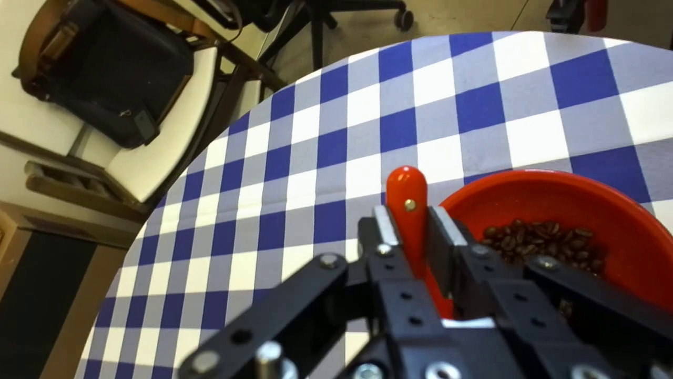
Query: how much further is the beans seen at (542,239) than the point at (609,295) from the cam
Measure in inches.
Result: 6.9 inches
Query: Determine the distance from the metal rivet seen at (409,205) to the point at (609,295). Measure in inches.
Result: 3.0 inches
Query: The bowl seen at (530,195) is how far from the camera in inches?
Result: 11.0 inches
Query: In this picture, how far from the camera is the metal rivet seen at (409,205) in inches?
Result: 6.5 inches
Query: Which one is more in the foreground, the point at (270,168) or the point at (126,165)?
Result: the point at (270,168)
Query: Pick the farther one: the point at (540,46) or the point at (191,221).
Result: the point at (191,221)
